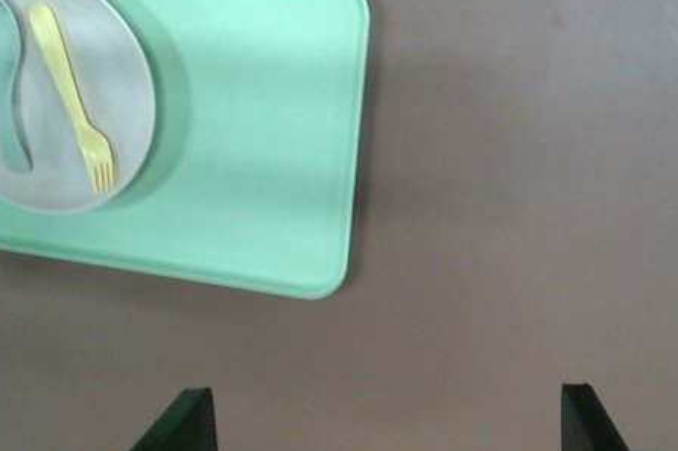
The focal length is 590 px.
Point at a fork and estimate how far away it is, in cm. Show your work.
Position in the image: (98, 155)
Edge pixels: (38, 2), (110, 189)
Size in the image = sqrt((110 - 38)^2 + (189 - 2)^2) = 200 px
Physical size: about 15.9 cm
Distance from the camera = focal length * physical size / size in the image = 590 * 15.9 / 200 = 46.9 cm
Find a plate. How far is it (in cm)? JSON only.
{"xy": [111, 69], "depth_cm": 47.7}
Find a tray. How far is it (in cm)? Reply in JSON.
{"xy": [239, 198], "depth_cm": 49.2}
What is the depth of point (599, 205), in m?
0.46
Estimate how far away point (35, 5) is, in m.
0.47
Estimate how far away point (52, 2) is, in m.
0.47
